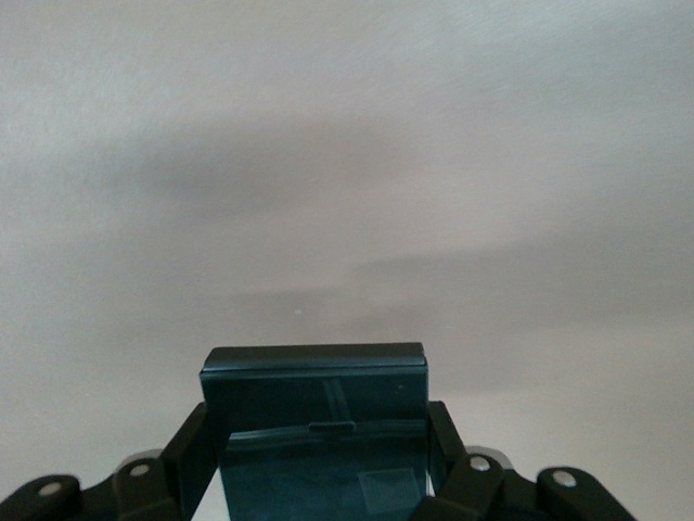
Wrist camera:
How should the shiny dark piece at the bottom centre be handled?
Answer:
Gently, to avoid scratching it
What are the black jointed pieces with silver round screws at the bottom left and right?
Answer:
Parts of the gripper
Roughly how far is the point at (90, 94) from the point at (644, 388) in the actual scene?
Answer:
The distance is about 32.5 centimeters.
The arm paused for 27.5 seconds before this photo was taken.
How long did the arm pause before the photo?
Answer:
27.5 seconds
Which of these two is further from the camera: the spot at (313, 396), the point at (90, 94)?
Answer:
Probably the point at (90, 94).
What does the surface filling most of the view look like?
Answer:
It is a plain, pale grey surface with soft shadows across it.
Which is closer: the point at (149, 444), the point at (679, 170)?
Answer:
the point at (679, 170)
